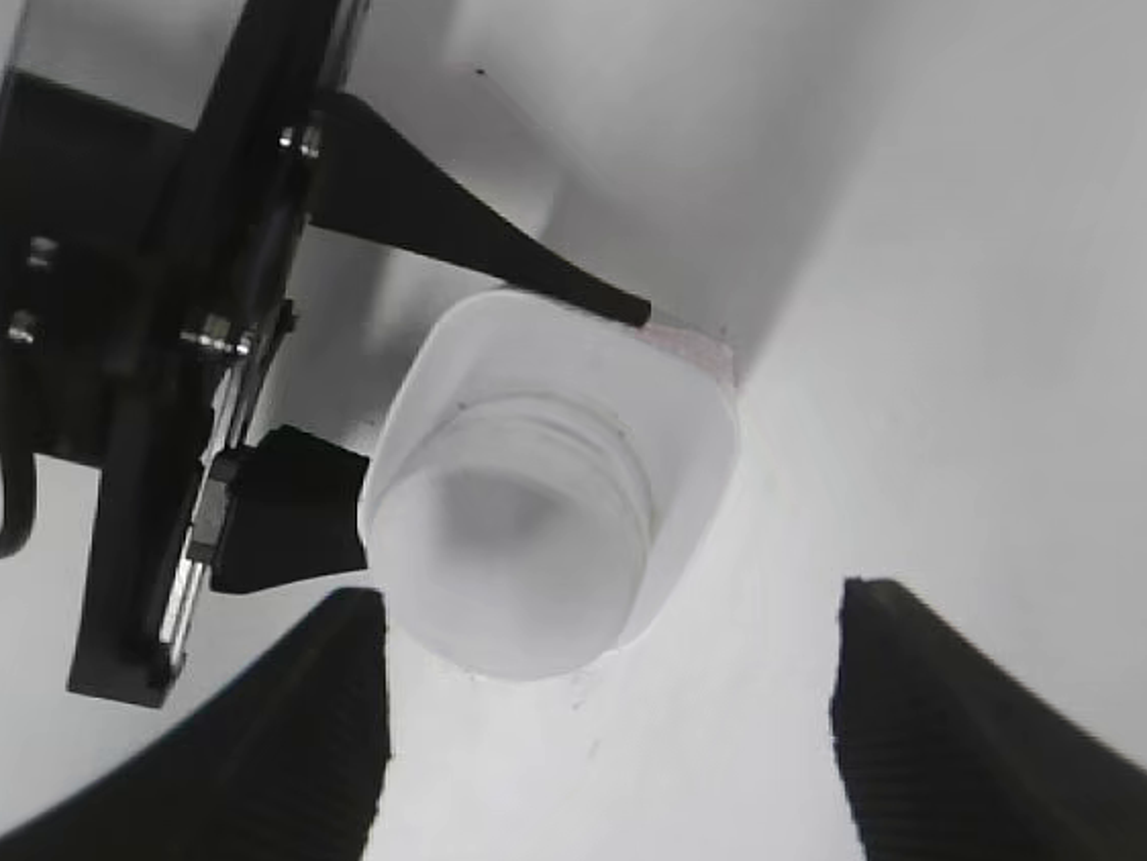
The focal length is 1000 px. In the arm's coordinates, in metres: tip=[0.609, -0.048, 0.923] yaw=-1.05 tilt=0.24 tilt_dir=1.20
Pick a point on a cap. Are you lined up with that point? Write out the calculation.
Cap: at (515, 553)
Where the gripper would land: (620, 635)
Error right in the picture ~ -0.013 m
Error up in the picture ~ 0.011 m
Picture right, in the arm's axes = (cos(yaw), sin(yaw)) = (cos(-1.05), sin(-1.05)) = (0.498, -0.867)
Picture up, in the arm's axes = (-sin(yaw), cos(yaw)) = (0.867, 0.498)
Move = error right * picture right + error up * picture up = -0.013 * (0.498, -0.867) + 0.011 * (0.867, 0.498) = (0.003, 0.017) m
Target = tip + move = (0.609, -0.048) + (0.003, 0.017) = (0.612, -0.031) m
Length of the move = sqrt(0.003**2 + 0.017**2) = 0.017 m
Lined up (within 0.02 m)? 0.017 < 0.02, so yes
